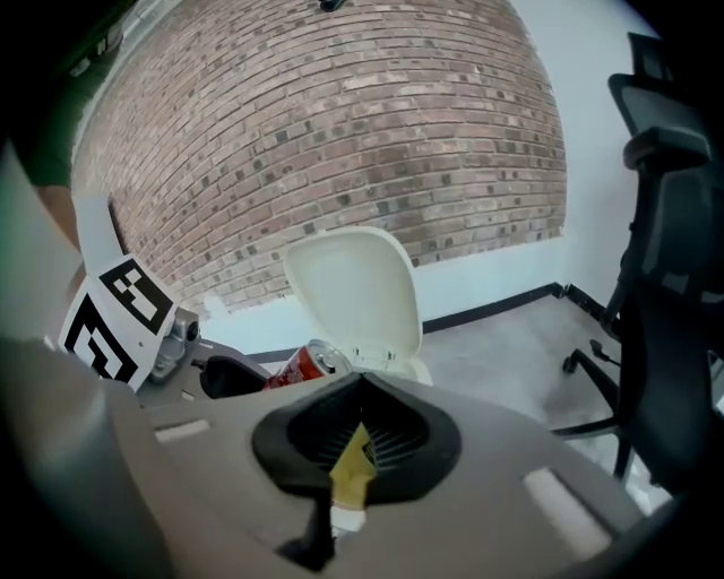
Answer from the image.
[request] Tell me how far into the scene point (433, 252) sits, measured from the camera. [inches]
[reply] 25.9 in
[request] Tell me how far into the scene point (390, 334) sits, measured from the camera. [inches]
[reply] 10.4 in
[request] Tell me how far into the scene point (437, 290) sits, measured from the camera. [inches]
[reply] 28.4 in
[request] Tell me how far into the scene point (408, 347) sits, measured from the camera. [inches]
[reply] 10.2 in
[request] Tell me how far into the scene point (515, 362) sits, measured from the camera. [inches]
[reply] 21.9 in
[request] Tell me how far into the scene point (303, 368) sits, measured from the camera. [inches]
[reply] 5.0 in
